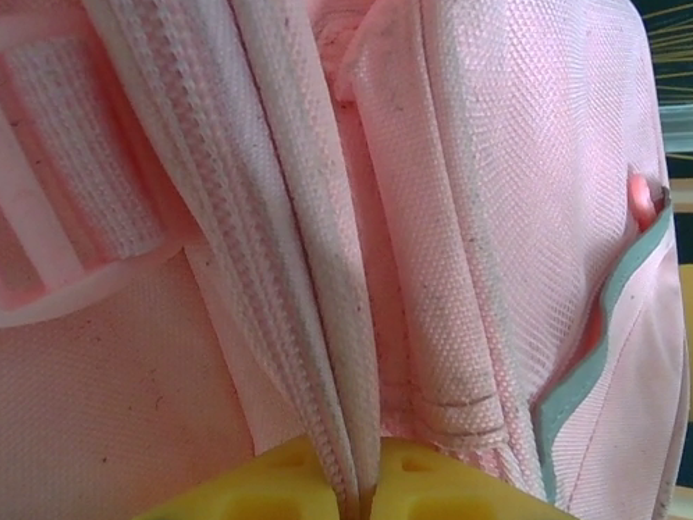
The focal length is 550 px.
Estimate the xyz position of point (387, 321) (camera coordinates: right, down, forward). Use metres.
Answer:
(0.007, 0.010, 0.093)

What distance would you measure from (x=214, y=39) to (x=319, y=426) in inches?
1.94

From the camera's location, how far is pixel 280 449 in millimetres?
84

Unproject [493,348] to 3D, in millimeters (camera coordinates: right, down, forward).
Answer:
(25, 15, 93)

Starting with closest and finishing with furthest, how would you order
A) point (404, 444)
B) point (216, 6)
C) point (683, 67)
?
point (216, 6)
point (404, 444)
point (683, 67)

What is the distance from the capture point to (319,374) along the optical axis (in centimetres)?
7.2

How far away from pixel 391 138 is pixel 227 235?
3.7 centimetres

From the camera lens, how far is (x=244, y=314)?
71 mm

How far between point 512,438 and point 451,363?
18 millimetres

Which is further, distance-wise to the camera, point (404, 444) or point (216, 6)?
point (404, 444)

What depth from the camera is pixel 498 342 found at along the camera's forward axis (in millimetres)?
93

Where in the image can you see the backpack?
(519, 203)

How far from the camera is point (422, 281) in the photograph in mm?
91

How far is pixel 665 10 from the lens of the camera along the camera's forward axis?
49.8 cm

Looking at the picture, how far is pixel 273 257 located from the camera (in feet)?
0.226

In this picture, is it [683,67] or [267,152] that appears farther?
[683,67]

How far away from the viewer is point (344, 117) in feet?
0.306

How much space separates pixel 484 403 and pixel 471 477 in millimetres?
18
